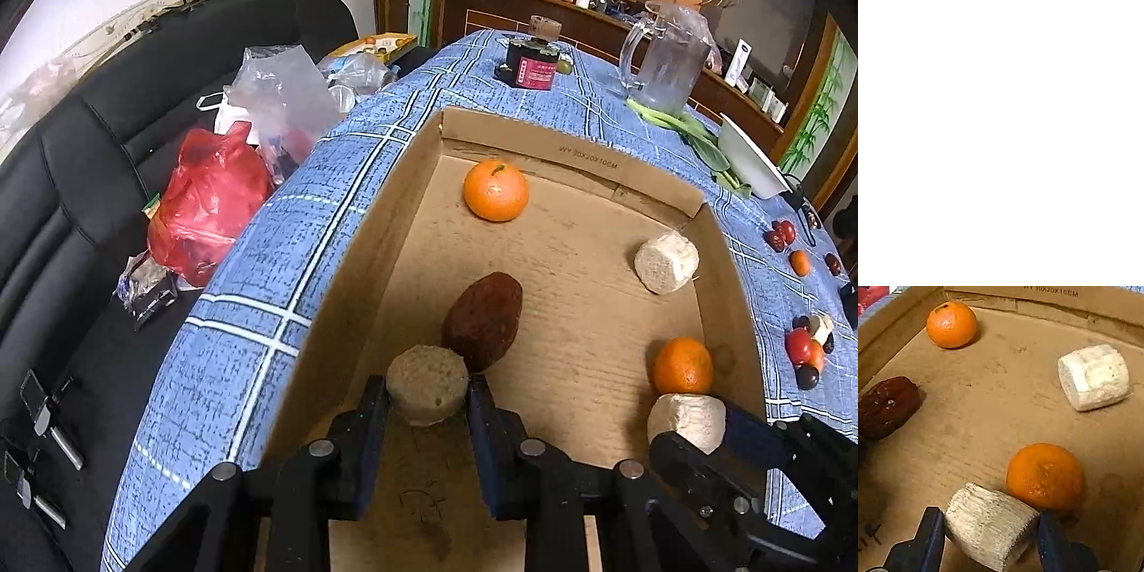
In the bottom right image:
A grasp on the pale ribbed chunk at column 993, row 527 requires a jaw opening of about 3.4 centimetres.
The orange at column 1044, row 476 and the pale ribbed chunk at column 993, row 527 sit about 3.2 centimetres from each other.
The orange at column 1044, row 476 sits 12.6 centimetres from the camera.
